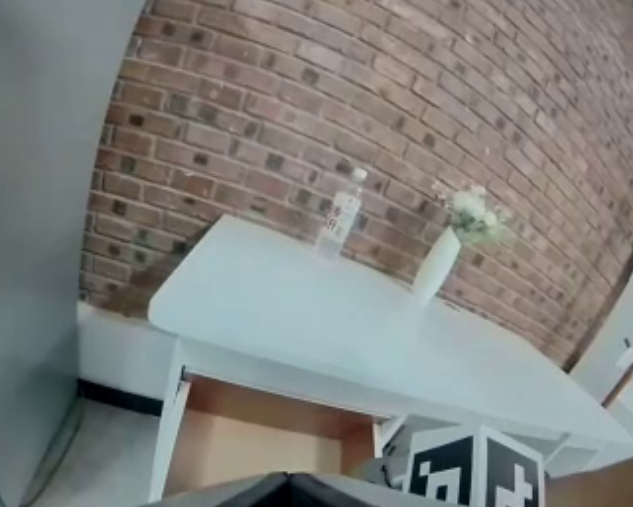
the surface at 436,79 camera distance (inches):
30.9
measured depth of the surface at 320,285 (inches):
19.7
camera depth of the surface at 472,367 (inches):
18.2
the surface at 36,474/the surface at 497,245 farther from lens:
surface at 497,245
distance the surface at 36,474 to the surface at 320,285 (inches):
34.7
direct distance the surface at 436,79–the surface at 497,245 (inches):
21.9
